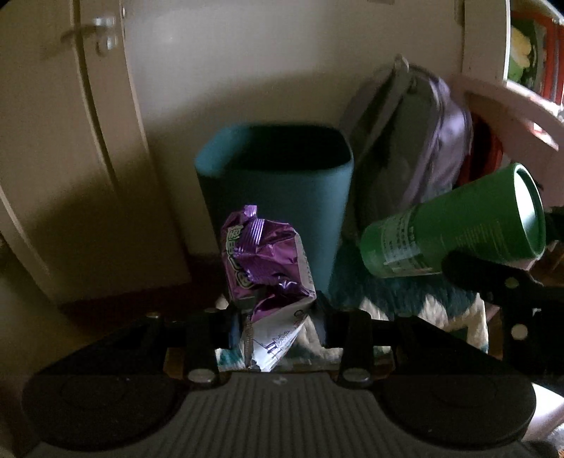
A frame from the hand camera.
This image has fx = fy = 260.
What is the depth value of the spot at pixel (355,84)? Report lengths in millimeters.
631 millimeters
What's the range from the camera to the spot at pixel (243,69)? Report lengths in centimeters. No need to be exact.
60 centimeters
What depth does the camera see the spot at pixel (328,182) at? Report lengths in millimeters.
314 millimeters
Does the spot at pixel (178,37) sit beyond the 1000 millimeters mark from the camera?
no
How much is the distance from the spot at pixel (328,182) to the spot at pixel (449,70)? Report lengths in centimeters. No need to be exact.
66 centimeters
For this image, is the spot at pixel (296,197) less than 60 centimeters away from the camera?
yes
